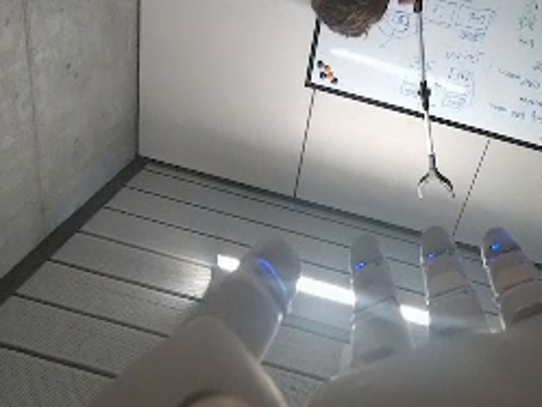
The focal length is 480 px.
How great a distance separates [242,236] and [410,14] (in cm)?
116.8

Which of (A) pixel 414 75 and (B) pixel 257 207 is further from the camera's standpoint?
(B) pixel 257 207

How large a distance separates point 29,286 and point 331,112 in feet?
4.79

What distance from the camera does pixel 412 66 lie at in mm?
1961

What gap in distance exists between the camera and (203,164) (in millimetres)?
2709

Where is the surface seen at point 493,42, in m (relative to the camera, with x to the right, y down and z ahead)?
(0.891, -0.589, 1.831)

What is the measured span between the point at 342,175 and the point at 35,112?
4.599 feet

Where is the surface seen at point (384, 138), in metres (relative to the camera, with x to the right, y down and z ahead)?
(0.581, -0.300, 2.369)

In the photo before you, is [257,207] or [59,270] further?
[257,207]

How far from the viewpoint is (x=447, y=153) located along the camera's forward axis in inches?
91.97

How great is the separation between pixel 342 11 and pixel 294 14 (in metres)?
1.13

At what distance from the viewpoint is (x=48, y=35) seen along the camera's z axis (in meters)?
1.82

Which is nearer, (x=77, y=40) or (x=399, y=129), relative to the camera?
(x=77, y=40)

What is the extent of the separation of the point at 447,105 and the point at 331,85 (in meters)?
0.50

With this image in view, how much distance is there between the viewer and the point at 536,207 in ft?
7.64

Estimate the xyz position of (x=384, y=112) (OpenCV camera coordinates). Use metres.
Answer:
(0.566, -0.409, 2.309)

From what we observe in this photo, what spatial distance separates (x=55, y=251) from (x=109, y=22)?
92.1 cm

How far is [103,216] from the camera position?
228.8 cm

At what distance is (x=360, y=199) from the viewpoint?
255.7 cm

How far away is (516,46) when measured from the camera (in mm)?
1813

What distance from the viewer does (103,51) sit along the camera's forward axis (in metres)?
2.20
